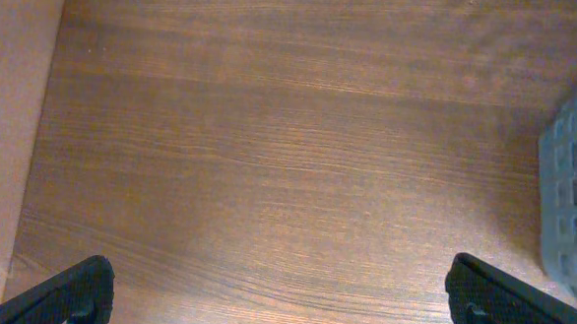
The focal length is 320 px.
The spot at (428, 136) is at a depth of 395 millimeters.
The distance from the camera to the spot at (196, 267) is 404 millimeters.
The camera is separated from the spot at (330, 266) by 387 millimeters.
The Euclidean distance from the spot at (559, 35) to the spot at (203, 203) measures 499 millimeters.
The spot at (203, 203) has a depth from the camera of 415 millimeters.
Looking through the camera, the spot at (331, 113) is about 413 millimeters away.
